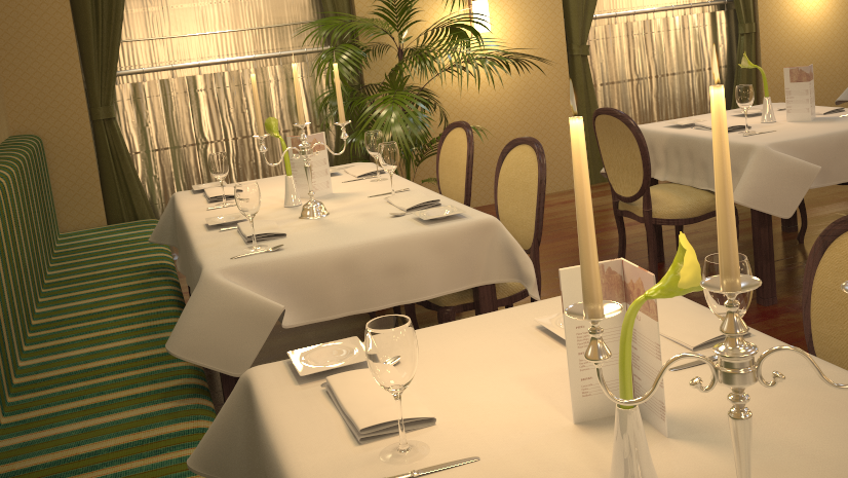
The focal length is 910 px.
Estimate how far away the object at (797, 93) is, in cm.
454.8
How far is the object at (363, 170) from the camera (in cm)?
447.7
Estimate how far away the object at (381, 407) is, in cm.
171.8
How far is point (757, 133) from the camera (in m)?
4.32
